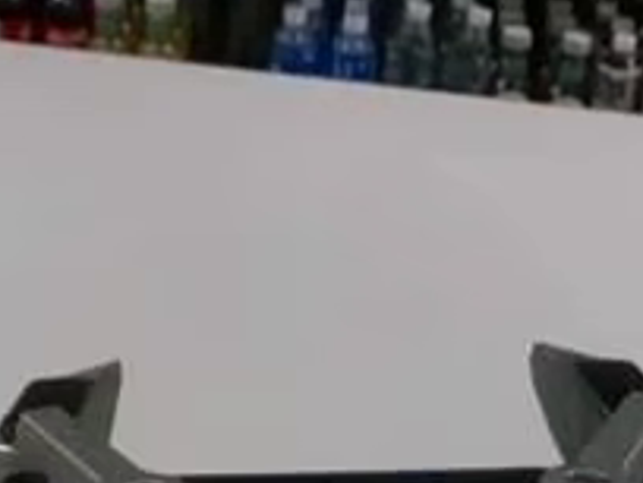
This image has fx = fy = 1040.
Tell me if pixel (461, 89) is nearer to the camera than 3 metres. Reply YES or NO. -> YES
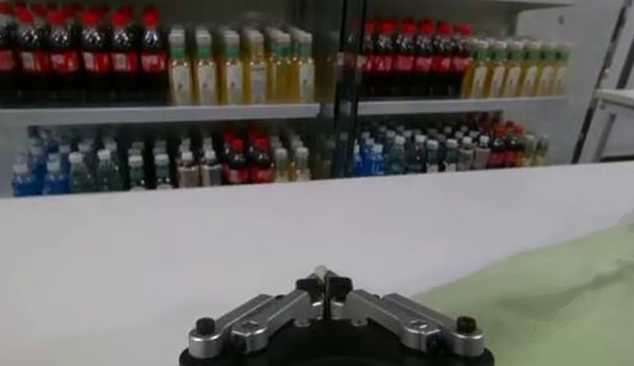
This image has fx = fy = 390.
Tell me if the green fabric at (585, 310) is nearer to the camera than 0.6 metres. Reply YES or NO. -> YES
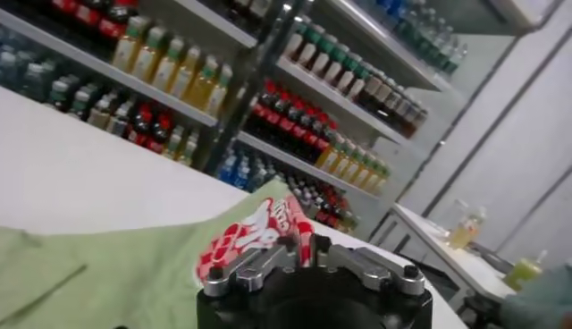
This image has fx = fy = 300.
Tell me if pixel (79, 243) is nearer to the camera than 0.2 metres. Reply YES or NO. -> NO
